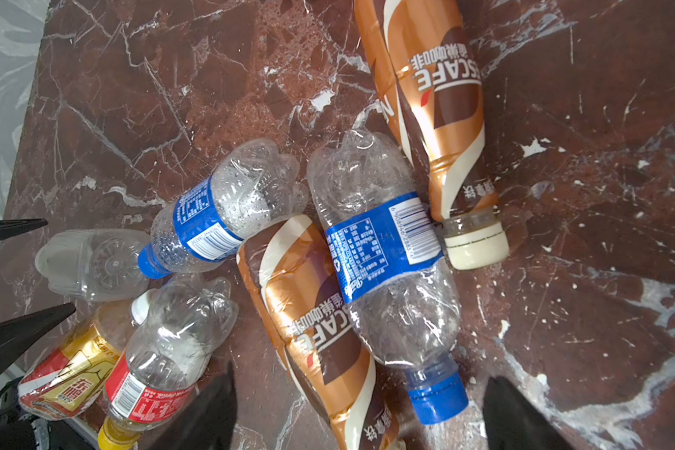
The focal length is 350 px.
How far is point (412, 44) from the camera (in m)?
0.180
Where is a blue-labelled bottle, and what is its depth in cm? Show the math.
Pixel: (389, 261)
Edge pixels: (343, 294), (445, 259)
Size in pixels = √((445 − 343)² + (294 − 259)²) = 108 px
Physical size ≈ 6.0 cm
Depth = focal length × physical size / size in pixels = 350 × 6.0 / 108 = 19.4 cm
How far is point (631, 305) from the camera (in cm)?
17.3
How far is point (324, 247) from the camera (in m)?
0.217
